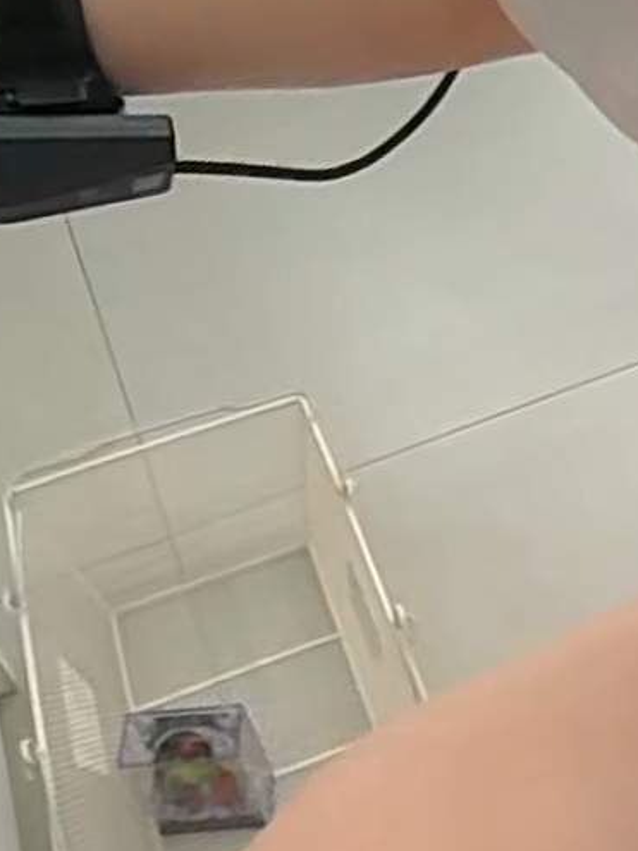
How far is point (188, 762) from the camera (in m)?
0.79
